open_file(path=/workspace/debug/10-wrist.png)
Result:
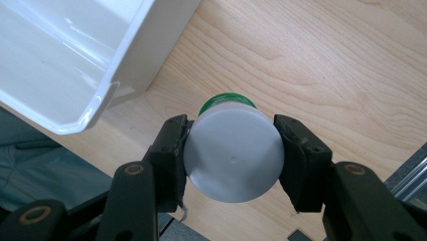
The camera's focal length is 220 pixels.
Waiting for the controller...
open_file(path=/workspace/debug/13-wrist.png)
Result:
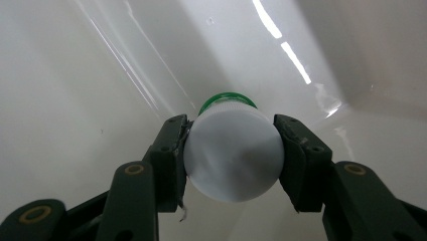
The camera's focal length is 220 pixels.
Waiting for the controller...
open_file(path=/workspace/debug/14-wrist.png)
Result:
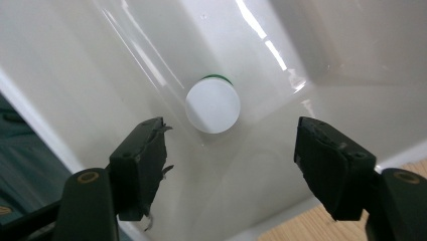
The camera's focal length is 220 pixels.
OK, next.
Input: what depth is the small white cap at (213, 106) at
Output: 16.0 cm
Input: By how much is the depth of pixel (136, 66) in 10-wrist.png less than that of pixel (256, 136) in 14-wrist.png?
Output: 2.7 cm
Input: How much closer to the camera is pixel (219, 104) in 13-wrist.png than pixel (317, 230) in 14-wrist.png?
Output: 16.2 cm
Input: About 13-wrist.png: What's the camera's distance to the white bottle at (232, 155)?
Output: 8.4 cm
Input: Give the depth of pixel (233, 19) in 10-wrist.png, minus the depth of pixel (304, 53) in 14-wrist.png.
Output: 4.2 cm
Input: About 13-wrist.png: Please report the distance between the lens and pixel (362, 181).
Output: 6.2 cm
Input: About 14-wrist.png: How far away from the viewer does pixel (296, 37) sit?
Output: 19.3 cm
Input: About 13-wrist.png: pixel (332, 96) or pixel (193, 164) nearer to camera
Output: pixel (193, 164)
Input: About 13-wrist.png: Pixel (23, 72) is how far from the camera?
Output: 10.3 cm
